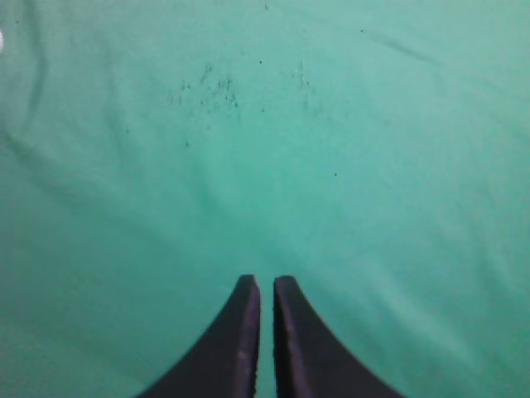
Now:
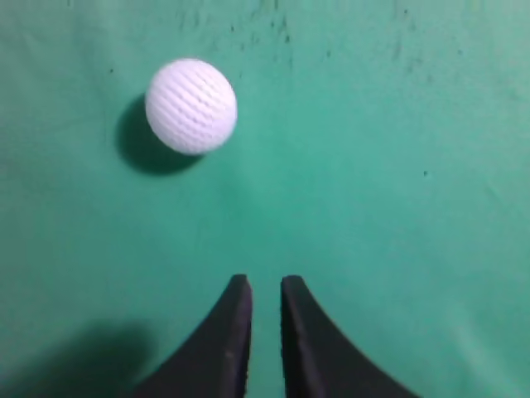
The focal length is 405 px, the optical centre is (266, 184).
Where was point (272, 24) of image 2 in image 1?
[226, 97]
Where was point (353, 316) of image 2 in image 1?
[301, 281]
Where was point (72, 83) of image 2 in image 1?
[104, 141]
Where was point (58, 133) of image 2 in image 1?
[94, 171]
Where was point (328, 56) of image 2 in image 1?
[263, 112]
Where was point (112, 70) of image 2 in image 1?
[128, 132]
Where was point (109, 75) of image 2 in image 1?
[127, 135]
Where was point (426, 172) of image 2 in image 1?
[336, 174]
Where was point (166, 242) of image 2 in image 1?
[163, 237]
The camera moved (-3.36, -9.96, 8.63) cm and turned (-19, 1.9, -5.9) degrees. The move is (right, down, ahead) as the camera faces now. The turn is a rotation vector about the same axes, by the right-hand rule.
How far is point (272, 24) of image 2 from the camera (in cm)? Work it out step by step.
In image 1: (226, 97)
Lens distortion: small
Without the rotation = (226, 97) rotated by (19, -1.9, 5.9) degrees = (224, -66)
Disparity in y = -66 - 24 = -90 px
Pixels from centre = -66 - 184 = -250 px
Depth = (focal length * move down - pixels from centre * move ahead) / disparity = (405 * (-9.96) - (-250) * 8.63) / (-90) = (-4033.8 - (-2157.5)) / (-90) = -1876.3 / (-90) = 20.8 cm
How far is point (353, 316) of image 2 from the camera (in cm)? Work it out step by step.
In image 1: (301, 281)
Lens distortion: small
Without the rotation = (301, 281) rotated by (19, -1.9, 5.9) degrees = (284, 147)
Disparity in y = 147 - 316 = -169 px
Pixels from centre = 147 - 184 = -37 px
Depth = (focal length * move down - pixels from centre * move ahead) / disparity = (405 * (-9.96) - (-37) * 8.63) / (-169) = (-4033.8 - (-319.31)) / (-169) = -3714.49 / (-169) = 22.0 cm
